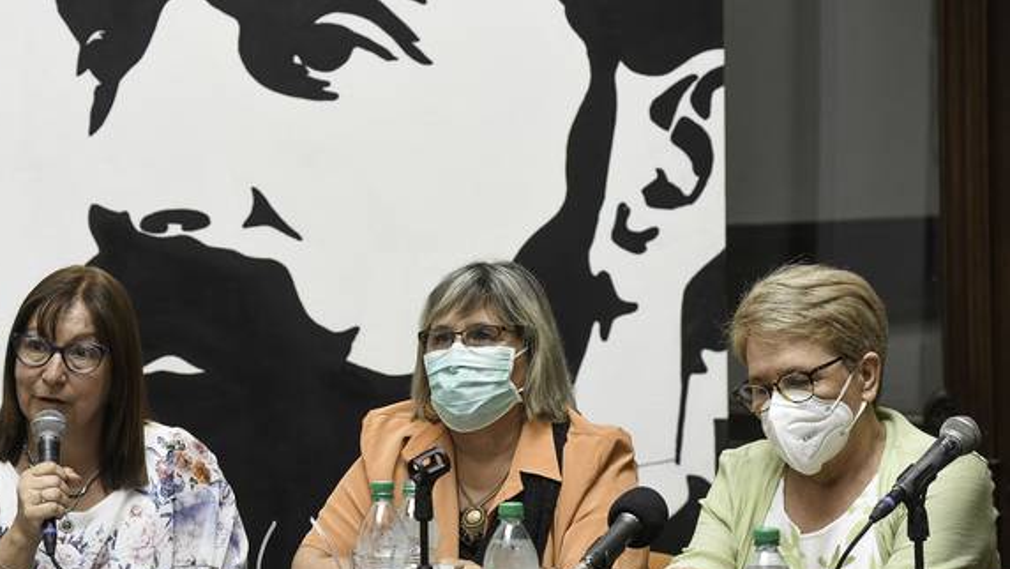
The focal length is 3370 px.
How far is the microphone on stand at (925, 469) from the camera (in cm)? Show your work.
Edges: (872, 523), (974, 420)
Physical size ~ 19.9 cm
Size in pixels = sqrt((974 - 872)**2 + (523 - 420)**2) = 145 px
Depth = focal length * physical size / size in pixels = 3370 * 19.9 / 145 = 462.5 cm
